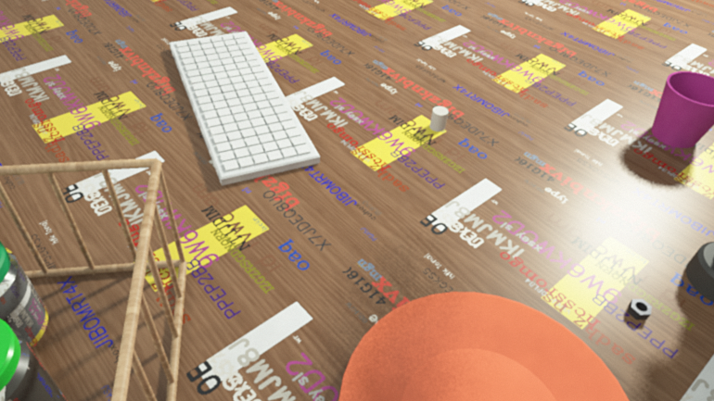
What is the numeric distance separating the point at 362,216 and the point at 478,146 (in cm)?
21.9

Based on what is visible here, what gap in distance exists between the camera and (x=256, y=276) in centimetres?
56.8

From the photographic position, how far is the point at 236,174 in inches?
26.08

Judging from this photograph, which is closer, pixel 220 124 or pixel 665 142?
pixel 220 124

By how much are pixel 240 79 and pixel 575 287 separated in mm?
546

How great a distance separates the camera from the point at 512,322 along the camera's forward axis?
1.737 feet

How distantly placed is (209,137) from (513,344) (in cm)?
45.4

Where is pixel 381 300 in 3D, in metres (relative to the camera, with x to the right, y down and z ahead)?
(0.025, 0.104, 0.557)

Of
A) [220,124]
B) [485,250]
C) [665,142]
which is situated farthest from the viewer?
[665,142]

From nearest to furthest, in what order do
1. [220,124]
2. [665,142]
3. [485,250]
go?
[485,250], [220,124], [665,142]

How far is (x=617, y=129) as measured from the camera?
0.81 m

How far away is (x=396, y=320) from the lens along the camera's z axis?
1.697ft

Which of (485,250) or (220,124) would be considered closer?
(485,250)

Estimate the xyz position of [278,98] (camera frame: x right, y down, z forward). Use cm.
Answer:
(-11.4, -14.8, 78.0)

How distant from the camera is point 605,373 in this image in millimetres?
489

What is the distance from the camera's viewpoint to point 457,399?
480mm

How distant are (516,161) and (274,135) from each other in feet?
1.08

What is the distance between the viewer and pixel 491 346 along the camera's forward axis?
1.704 ft

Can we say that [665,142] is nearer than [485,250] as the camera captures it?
No

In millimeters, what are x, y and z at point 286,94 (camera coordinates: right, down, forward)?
(-108, -161, 818)

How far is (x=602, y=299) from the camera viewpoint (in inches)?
22.67

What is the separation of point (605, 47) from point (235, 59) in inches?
26.04

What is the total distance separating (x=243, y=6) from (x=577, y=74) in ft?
2.03
